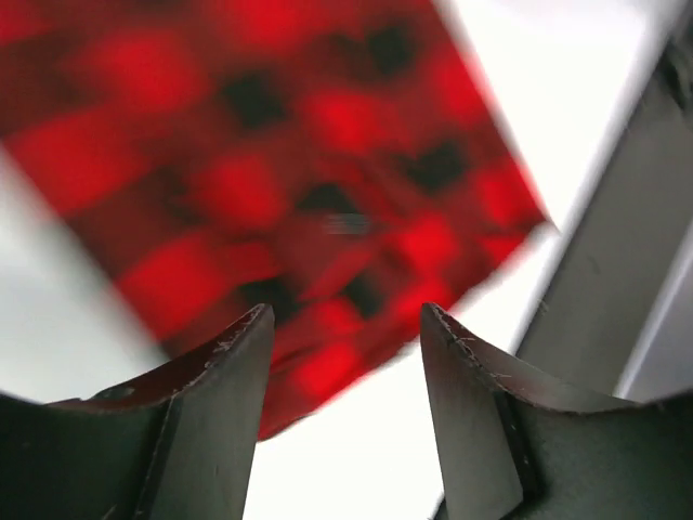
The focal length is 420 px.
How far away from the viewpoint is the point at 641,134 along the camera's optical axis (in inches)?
13.24

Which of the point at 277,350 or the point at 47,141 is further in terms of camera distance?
the point at 277,350

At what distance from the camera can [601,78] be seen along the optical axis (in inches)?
12.50

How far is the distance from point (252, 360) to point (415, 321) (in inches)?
7.48

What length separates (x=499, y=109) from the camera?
0.294m

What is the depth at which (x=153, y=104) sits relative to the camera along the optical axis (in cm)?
21.5

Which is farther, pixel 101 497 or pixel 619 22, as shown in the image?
pixel 619 22

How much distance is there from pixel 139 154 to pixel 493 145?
0.223 meters

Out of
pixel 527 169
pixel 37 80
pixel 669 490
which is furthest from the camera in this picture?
pixel 527 169

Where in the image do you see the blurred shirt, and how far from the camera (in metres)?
(272, 163), 0.241 metres

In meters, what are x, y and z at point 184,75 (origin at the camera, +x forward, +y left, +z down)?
(0.217, 0.086, -0.093)

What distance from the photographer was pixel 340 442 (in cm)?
29.3

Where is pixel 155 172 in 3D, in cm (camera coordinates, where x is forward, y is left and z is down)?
(22.1, 10.3, -4.4)

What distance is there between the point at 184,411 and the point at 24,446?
0.098 ft

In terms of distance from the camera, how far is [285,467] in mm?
283

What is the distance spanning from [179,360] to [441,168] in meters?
0.226

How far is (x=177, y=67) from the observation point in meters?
0.215

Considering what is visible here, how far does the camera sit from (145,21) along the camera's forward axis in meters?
0.207
